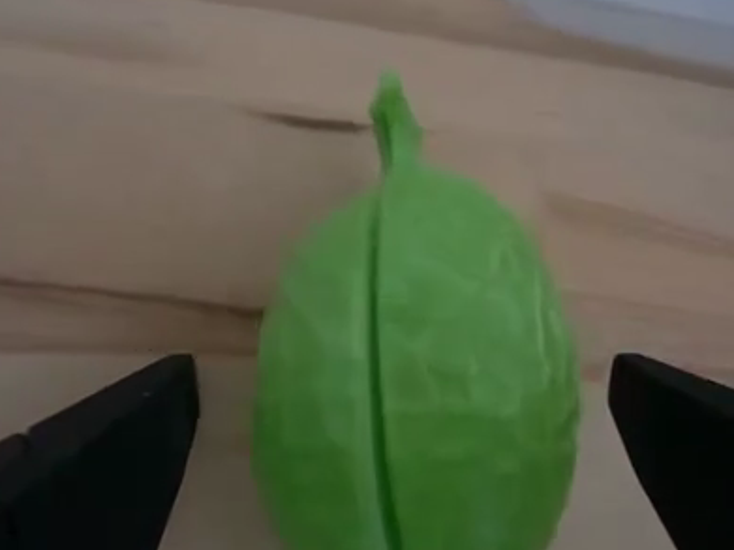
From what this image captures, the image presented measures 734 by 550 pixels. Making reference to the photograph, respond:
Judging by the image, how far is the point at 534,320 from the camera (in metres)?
0.08

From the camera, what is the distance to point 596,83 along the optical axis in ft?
0.45

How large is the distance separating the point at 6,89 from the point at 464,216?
0.09 m

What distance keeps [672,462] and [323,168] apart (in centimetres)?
8.0

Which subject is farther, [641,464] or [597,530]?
[597,530]

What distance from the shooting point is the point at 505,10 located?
0.14 metres

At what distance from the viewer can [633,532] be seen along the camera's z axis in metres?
0.13

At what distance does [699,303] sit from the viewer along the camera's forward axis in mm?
139

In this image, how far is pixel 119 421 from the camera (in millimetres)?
77

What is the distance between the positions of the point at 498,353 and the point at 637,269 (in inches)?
2.78

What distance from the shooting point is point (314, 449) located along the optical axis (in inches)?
3.15

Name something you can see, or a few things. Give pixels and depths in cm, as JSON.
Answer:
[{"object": "light green fruit", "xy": [415, 398], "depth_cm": 7.8}]

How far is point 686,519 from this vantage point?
88mm

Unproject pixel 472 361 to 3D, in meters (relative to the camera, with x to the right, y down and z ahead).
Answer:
(0.014, 0.011, 0.080)

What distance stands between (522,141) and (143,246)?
3.21 inches

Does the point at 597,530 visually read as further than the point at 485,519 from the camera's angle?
Yes

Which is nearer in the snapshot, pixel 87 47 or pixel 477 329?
pixel 477 329

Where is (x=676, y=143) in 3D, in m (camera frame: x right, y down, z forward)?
(0.071, -0.030, 0.142)
